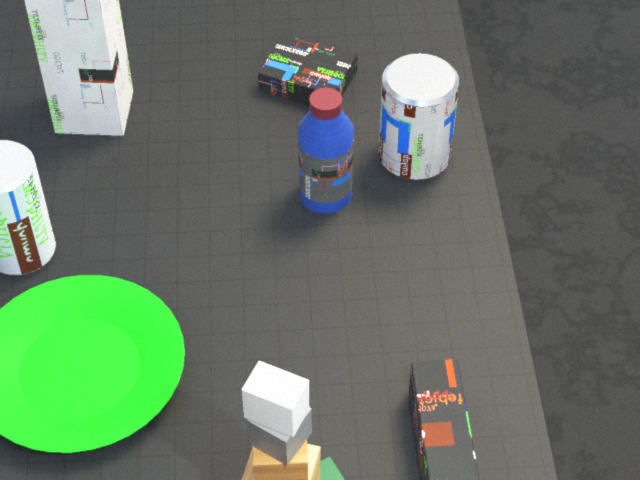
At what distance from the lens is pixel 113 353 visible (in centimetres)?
112.9

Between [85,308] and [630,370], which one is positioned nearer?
[85,308]

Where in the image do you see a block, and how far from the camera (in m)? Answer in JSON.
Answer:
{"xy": [275, 398], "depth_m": 0.879}

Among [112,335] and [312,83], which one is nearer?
[112,335]

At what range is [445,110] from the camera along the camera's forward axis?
1.201 meters

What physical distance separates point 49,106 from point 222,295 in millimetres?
285

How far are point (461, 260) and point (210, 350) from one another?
0.842ft

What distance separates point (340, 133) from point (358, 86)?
0.201 metres

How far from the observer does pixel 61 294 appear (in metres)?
1.159

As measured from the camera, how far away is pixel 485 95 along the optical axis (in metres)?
2.532

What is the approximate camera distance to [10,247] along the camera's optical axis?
1.156 meters

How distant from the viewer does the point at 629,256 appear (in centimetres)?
226.1

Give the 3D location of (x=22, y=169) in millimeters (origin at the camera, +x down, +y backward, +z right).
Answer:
(-62, -1113, -264)

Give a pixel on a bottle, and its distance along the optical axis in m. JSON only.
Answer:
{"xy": [325, 153], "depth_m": 1.176}

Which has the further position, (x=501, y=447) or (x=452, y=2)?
(x=452, y=2)

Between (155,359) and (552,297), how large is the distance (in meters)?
1.218

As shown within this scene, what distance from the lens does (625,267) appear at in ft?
7.365

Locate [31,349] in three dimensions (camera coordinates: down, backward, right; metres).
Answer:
(0.099, -1.132, -0.260)

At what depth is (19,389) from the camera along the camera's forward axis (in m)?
1.104
